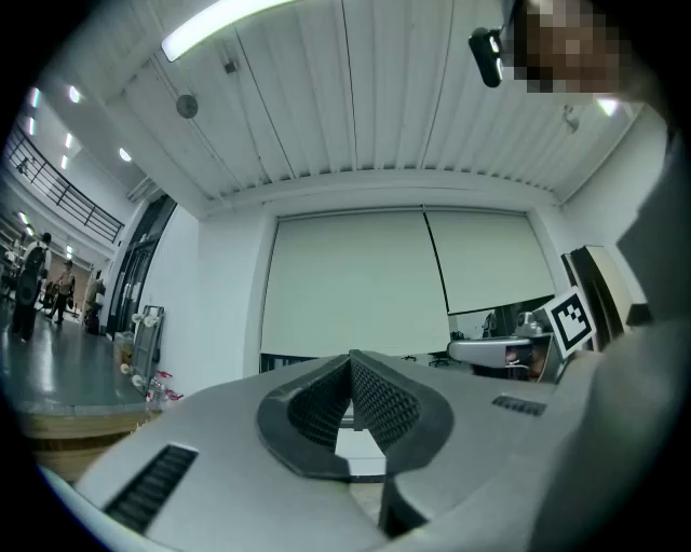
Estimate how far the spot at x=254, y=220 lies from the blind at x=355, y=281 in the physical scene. Roughly 129.9 centimetres.
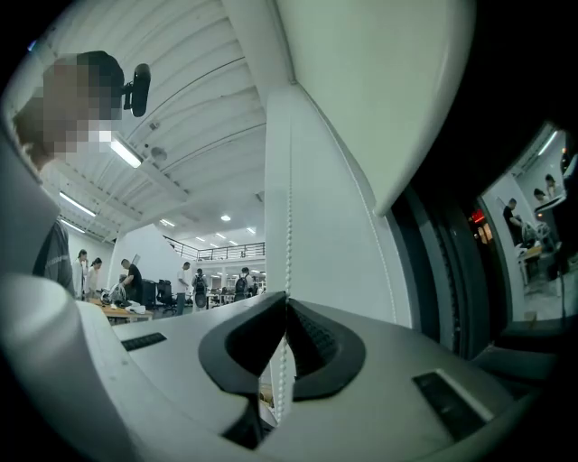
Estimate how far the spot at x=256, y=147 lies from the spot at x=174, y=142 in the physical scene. Roughly 103.7 centimetres.
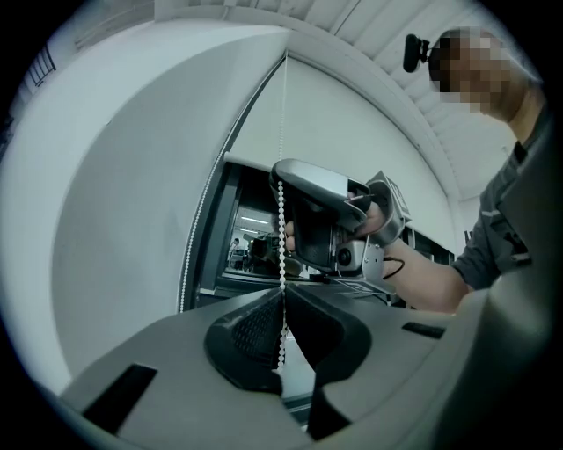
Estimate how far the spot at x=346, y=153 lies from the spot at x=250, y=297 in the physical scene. Roughly 52.3 centimetres.
